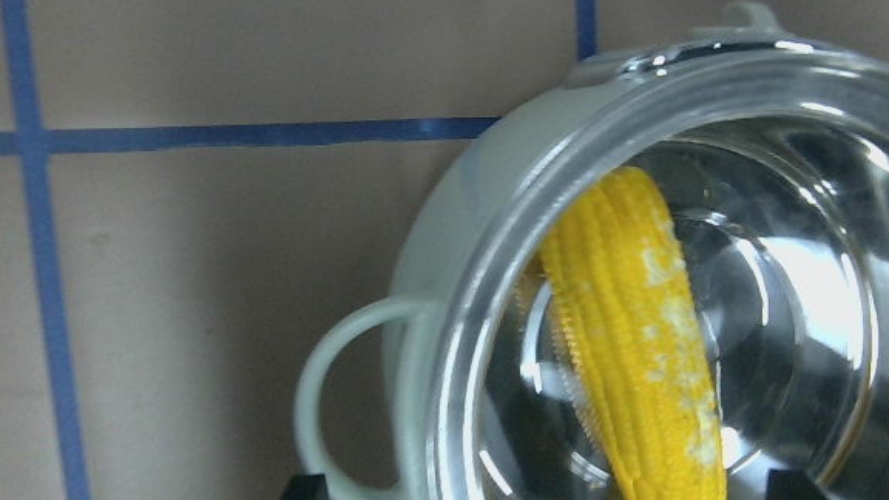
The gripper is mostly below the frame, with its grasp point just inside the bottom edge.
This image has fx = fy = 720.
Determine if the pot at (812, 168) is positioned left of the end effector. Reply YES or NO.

NO

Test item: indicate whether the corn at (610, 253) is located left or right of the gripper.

right

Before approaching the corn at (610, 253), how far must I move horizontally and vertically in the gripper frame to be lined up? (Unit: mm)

33 to the right and 37 up

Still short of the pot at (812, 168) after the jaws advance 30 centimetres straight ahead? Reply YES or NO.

NO

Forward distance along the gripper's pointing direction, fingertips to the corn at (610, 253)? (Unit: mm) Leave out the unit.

114

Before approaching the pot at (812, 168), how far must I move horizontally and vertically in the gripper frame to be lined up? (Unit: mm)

130 to the right and 68 up

